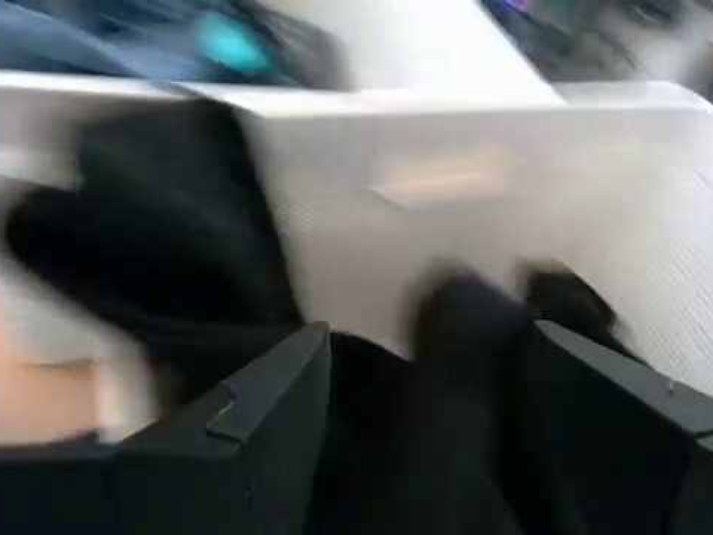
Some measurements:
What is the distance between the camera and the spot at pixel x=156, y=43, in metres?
About 0.283 m.

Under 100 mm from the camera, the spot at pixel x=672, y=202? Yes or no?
No.

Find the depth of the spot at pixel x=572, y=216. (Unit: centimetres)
About 25.5 cm.

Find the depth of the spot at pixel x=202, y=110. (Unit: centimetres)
About 14.8 cm.

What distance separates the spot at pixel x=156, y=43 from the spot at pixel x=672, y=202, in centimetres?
About 30.5 cm.

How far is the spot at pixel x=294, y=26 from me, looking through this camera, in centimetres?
About 40.3 cm.

